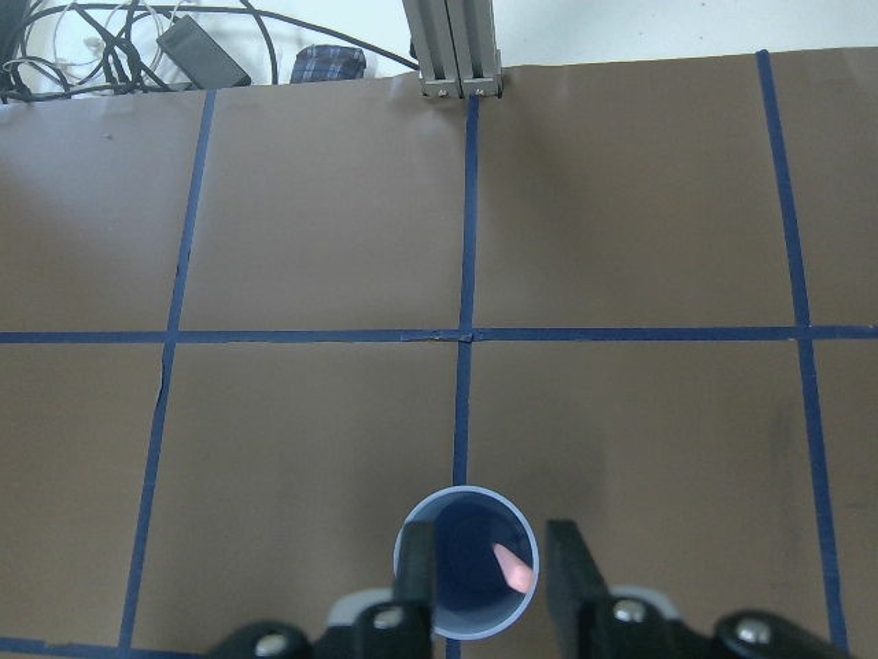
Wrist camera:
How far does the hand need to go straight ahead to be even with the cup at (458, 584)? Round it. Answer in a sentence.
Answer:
It's 26 centimetres.
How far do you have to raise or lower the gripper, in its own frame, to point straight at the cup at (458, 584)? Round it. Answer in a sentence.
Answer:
The gripper should go 14 centimetres down.
